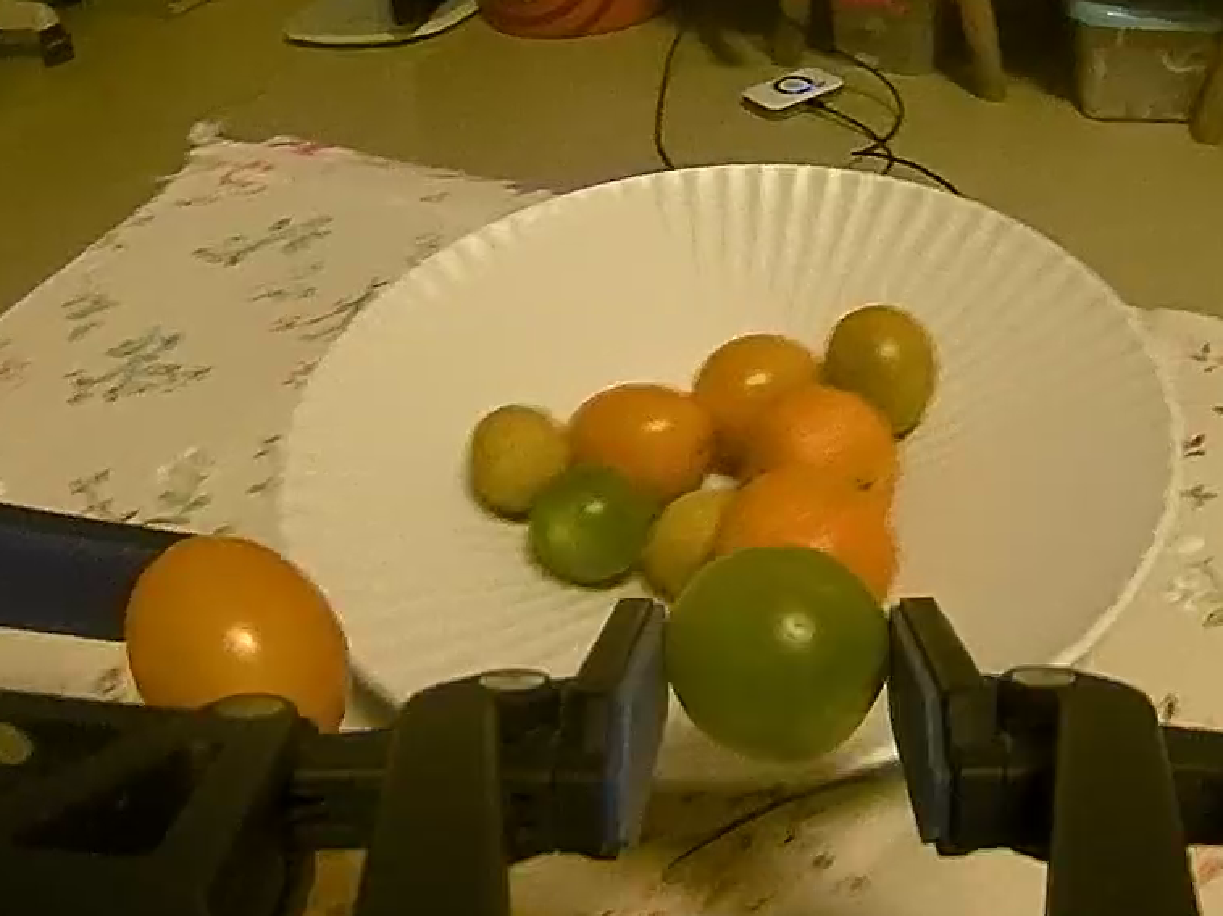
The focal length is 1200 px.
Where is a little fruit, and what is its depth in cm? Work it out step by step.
Pixel: (520, 447)
Edges: (474, 498), (547, 416)
Size in pixels = √((547 - 474)² + (498 - 416)²) = 110 px
True size ≈ 2.7 cm
Distance from the camera = focal length × true size / size in pixels = 1200 × 2.7 / 110 = 29.5 cm
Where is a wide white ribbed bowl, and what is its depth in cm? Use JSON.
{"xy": [1039, 476], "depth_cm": 28.0}
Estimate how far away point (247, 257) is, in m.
0.418
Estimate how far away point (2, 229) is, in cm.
116.9
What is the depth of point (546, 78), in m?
1.304
